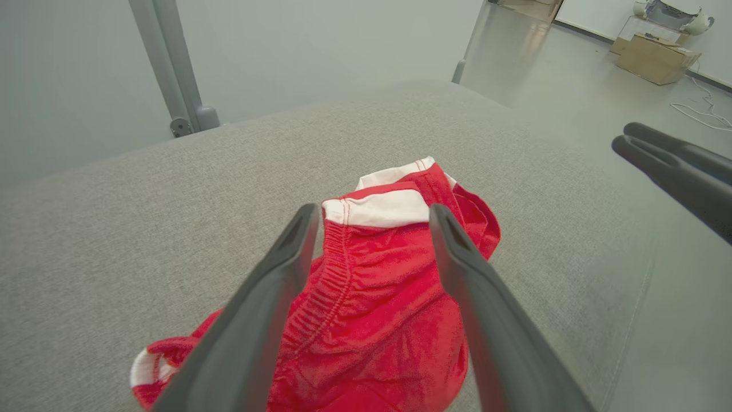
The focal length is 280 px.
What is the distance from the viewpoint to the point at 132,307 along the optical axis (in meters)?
0.182

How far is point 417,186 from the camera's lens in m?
0.228

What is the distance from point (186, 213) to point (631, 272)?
44.9 centimetres

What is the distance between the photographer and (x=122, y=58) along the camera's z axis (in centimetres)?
44.9

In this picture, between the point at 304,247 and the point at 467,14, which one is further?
the point at 467,14

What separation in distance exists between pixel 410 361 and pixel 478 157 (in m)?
0.295

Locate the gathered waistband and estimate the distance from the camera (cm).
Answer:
(335, 286), 14.7 cm

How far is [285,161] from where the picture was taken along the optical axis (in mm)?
312

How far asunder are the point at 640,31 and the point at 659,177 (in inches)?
164.94

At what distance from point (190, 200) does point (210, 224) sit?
39 millimetres

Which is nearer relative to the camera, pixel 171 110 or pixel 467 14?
pixel 171 110

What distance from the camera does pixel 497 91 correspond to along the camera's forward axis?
177.4 cm

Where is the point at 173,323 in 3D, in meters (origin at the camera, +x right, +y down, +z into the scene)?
(-0.126, 0.082, 0.179)

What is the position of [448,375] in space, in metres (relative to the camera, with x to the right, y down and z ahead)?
(0.045, 0.098, 0.152)

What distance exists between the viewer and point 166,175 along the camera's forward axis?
0.908ft

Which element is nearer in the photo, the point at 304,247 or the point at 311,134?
the point at 304,247

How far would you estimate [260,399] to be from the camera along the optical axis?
0.062 meters

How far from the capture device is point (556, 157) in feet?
1.379
